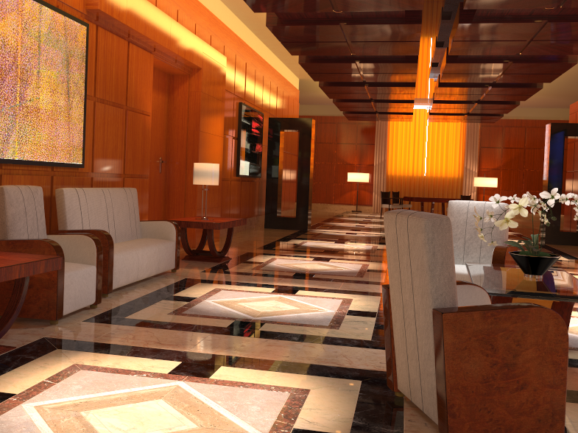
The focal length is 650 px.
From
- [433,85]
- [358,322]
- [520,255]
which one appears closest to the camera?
[520,255]

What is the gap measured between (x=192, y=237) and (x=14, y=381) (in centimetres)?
666

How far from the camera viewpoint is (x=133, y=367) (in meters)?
3.65

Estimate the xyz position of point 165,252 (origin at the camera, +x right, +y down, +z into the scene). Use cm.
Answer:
(-131, 39, 687)

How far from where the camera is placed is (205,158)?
10.2 meters

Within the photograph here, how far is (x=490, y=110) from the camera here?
18.4m

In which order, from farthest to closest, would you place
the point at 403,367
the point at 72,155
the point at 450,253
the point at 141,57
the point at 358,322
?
1. the point at 141,57
2. the point at 72,155
3. the point at 358,322
4. the point at 403,367
5. the point at 450,253

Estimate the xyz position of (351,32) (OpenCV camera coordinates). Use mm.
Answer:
(912, -2679, 9485)

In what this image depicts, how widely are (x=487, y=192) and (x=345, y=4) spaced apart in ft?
60.3

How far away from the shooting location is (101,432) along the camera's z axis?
107 inches

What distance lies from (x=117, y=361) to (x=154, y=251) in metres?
2.92

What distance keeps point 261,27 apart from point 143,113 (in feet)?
18.9

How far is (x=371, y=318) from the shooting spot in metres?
5.33

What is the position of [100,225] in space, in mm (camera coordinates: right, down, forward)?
(-1834, 90, 6284)

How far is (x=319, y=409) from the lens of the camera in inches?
123

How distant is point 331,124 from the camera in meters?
25.9

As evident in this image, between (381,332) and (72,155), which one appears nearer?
(381,332)

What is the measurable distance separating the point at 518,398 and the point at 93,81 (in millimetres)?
5425

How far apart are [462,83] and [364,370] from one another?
38.3ft

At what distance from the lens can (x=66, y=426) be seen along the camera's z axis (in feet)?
9.08

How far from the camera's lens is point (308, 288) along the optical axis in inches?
263

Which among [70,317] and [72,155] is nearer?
[70,317]

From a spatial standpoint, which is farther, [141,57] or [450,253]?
[141,57]
